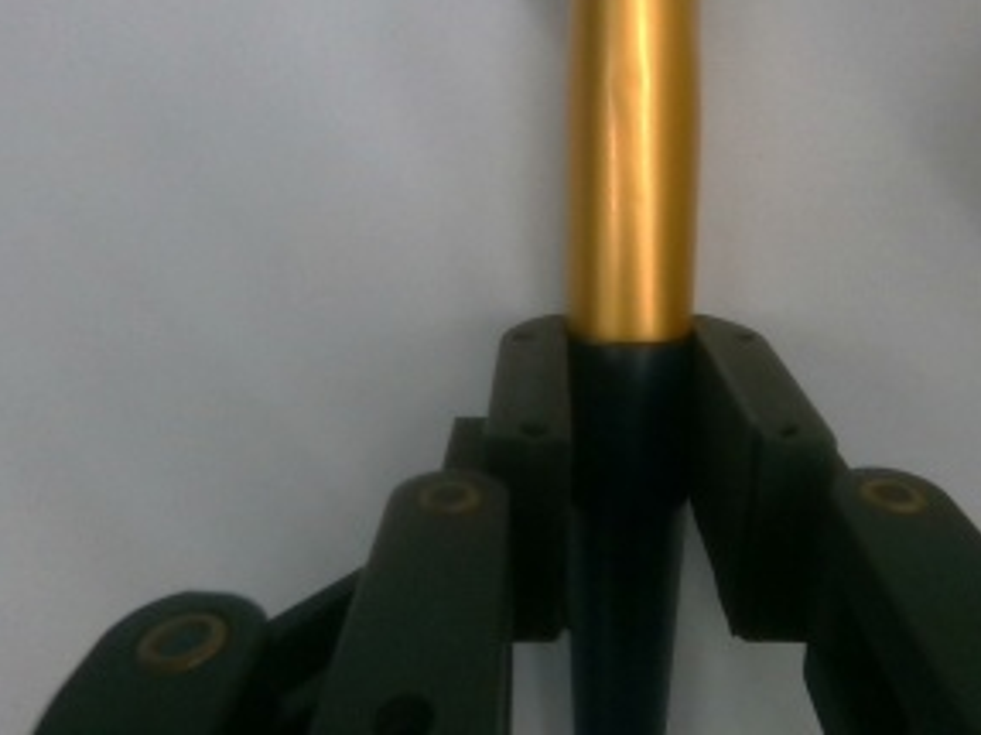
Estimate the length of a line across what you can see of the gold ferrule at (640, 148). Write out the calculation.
True span ≈ 1.4 cm
Edge pixels: (569, 148), (695, 148)
Span in pixels = 695 − 569 = 126 px
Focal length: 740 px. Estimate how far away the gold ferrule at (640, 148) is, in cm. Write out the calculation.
Distance = focal length × true span ÷ span in pixels = 740 × 1.4 ÷ 126 = 8.2 cm
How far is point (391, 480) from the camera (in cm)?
10.7
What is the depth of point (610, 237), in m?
0.08
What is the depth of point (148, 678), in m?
0.05
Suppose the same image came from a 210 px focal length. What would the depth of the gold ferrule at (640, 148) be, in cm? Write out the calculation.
Distance = focal length × true span ÷ span in pixels = 210 × 1.4 ÷ 126 = 2.3 cm
